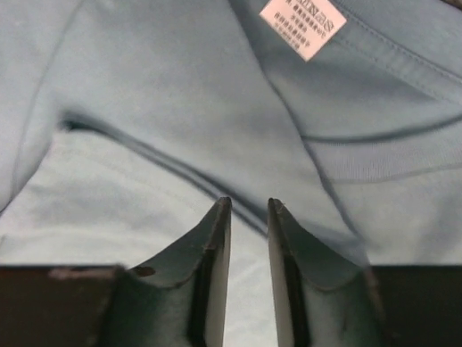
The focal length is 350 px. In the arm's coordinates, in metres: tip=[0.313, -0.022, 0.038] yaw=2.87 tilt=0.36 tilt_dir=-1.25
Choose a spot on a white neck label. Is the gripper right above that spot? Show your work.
White neck label: pixel (302, 16)
Going straight down, the gripper lands at: (262, 164)
Error right in the picture ≈ 0.017 m
Error up in the picture ≈ 0.073 m
Picture right, in the arm's axes = (cos(yaw), sin(yaw)) = (cos(2.87), sin(2.87)) = (-0.963, 0.268)
Picture up, in the arm's axes = (-sin(yaw), cos(yaw)) = (-0.268, -0.963)
Move = error right * picture right + error up * picture up = 0.017 * (-0.963, 0.268) + 0.073 * (-0.268, -0.963) = (-0.036, -0.066) m
New position = tip + move = (0.313, -0.022) + (-0.036, -0.066) = (0.277, -0.088) m
Distance to move = sqrt((-0.036)^2 + (-0.066)^2) = 0.075 m
Lined up (within 0.02 m)? 0.075 >= 0.02, so no
